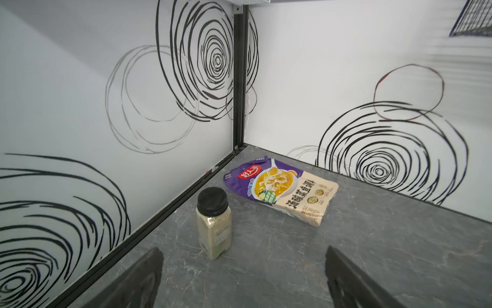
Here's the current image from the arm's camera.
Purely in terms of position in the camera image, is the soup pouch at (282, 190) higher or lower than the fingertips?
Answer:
higher
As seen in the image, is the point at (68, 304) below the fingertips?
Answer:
yes
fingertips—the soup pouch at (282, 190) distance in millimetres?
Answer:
302 mm
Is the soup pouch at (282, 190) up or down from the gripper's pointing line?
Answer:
down
